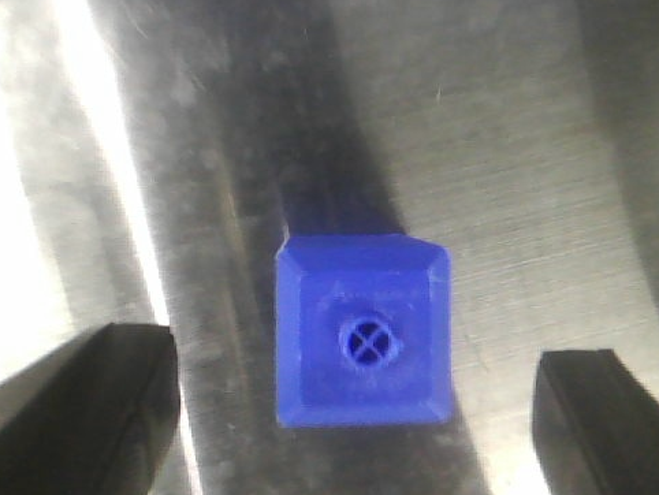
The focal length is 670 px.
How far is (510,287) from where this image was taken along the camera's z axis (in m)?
0.232

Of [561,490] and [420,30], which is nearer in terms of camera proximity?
[561,490]

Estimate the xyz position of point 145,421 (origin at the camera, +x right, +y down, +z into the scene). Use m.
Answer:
(-0.026, 0.025, 0.098)

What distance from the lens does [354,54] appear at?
0.225 meters

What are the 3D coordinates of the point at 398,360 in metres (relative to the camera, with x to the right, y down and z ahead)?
(0.016, 0.026, 0.155)

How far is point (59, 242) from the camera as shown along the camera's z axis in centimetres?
22.2

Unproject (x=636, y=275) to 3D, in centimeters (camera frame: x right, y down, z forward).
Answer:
(10.8, 1.0, 23.6)

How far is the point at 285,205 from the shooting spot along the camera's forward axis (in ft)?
0.740

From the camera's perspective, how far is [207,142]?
0.730ft

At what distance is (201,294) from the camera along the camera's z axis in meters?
0.225

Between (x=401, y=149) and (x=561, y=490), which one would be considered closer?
(x=561, y=490)

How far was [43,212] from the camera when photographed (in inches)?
8.72

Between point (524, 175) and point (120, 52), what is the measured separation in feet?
0.461

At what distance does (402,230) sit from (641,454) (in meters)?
0.149

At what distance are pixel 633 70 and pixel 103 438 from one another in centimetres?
21.7

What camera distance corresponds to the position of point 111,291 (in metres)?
0.224

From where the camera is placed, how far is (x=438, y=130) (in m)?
0.229

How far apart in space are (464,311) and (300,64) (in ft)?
0.330

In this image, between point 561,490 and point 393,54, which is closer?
point 561,490

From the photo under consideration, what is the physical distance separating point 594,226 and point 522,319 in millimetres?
41

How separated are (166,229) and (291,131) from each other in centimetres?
5.2
